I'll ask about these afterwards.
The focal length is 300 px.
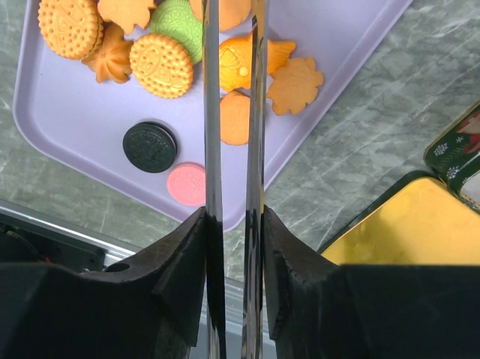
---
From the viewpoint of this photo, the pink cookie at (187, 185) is 27.6 cm away.
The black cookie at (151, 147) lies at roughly 25.1 cm from the camera.
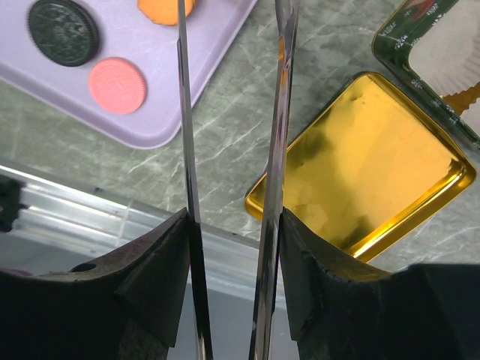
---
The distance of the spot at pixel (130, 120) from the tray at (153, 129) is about 2.1 cm.
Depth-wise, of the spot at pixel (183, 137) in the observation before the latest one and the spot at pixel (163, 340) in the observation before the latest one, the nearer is the spot at pixel (163, 340) in the observation before the latest one.
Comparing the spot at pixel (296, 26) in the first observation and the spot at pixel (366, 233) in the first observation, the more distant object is the spot at pixel (366, 233) in the first observation.
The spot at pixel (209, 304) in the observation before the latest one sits 12.0 cm from the camera.
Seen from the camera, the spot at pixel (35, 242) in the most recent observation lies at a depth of 33.4 cm.
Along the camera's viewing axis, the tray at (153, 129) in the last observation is 26.4 cm out.
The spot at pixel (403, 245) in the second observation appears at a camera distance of 35.7 cm.
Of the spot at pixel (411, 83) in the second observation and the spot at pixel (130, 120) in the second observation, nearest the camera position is the spot at pixel (411, 83) in the second observation.
